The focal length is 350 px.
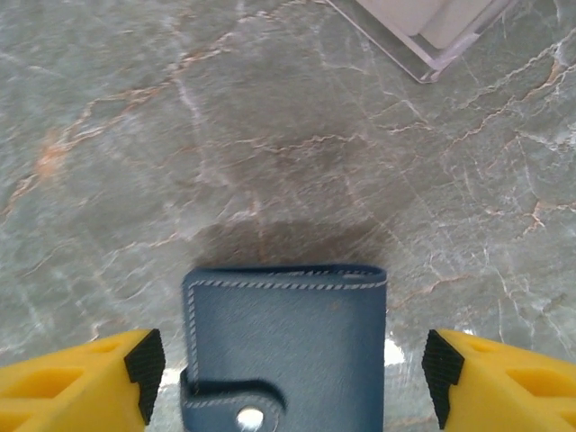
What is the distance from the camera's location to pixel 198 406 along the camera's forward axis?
126 millimetres

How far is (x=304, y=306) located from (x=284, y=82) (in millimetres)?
82

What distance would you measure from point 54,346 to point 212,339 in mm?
82

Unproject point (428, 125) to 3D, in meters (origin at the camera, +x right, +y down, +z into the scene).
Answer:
(0.052, -0.033, 0.132)

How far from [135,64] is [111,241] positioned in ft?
0.234

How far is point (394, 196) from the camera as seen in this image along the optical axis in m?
0.136

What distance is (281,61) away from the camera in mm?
131

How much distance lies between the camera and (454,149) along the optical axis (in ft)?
0.435

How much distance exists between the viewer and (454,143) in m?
0.132

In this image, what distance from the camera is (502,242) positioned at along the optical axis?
137mm

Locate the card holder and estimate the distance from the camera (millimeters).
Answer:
(284, 333), 124 millimeters

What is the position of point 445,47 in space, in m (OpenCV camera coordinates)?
(0.052, -0.056, 0.117)

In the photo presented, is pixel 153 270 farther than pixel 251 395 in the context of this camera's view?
Yes

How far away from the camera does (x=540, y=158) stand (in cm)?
13.1

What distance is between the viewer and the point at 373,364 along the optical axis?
0.421ft

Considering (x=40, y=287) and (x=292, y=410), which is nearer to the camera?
(x=292, y=410)

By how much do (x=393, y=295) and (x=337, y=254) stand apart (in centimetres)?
2.9
